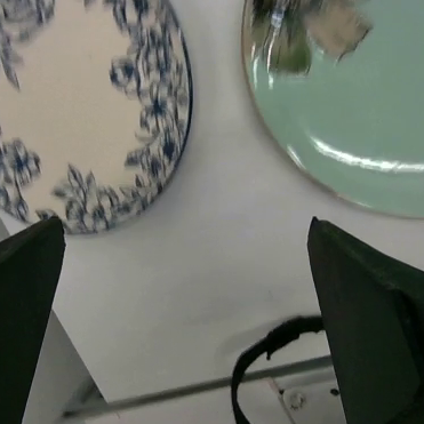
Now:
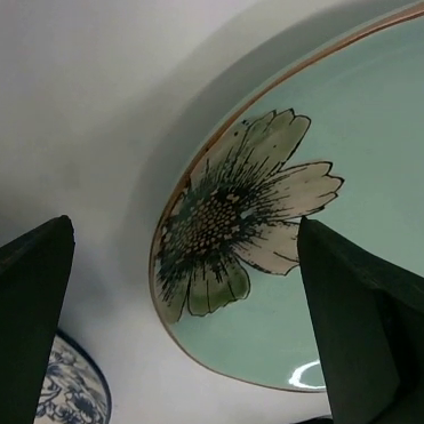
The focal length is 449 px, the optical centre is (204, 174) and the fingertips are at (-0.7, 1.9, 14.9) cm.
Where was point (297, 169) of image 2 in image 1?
out of view
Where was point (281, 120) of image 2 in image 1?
out of view
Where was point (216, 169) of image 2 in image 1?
out of view
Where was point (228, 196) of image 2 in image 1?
out of view
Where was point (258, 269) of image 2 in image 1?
[319, 45]
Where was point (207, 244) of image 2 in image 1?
[288, 0]
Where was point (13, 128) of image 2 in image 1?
out of view
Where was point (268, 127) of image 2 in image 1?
out of view
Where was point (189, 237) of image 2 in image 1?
out of view
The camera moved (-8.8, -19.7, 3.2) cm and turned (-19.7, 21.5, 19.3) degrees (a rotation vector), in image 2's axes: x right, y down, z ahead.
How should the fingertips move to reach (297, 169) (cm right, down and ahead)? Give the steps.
In image 1: out of view, so can't triangulate
Depth by eye ≈ 15.5 cm
Right of the camera = (x - centre x) * depth / focal length = (297 - 204) * 15.5 / 449 = 3.2 cm
Down from the camera = (y - centre y) * depth / focal length = (169 - 174) * 15.5 / 449 = -0.2 cm
Offset = (right, down, depth) - fingertips = (3.2, -0.2, 15.5) - (-0.7, 1.9, 14.9) = (3.9, -2.1, 0.6) cm
Would the fingertips close on that exact spot? no
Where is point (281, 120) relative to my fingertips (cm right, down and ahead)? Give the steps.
In image 1: out of view, so can't triangulate
Depth by eye ≈ 13.7 cm
Right of the camera = (x - centre x) * depth / focal length = (281 - 204) * 13.7 / 449 = 2.3 cm
Down from the camera = (y - centre y) * depth / focal length = (120 - 174) * 13.7 / 449 = -1.6 cm
Offset = (right, down, depth) - fingertips = (2.3, -1.6, 13.7) - (-0.7, 1.9, 14.9) = (3.0, -3.5, -1.2) cm
Would the fingertips close on that exact spot? no
